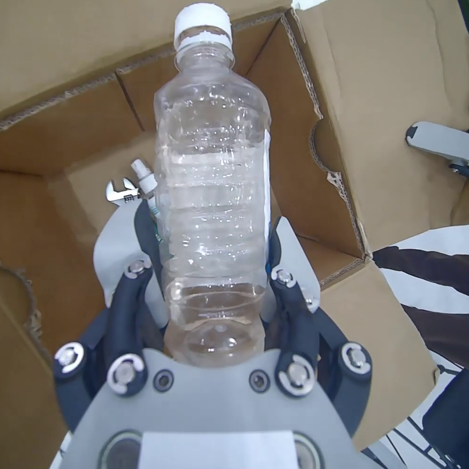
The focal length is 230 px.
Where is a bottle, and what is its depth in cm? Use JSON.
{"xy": [212, 117], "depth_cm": 9.6}
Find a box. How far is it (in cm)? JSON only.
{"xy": [46, 71], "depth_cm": 15.1}
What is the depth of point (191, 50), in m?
0.108
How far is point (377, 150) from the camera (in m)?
0.189
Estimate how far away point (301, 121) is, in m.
0.214
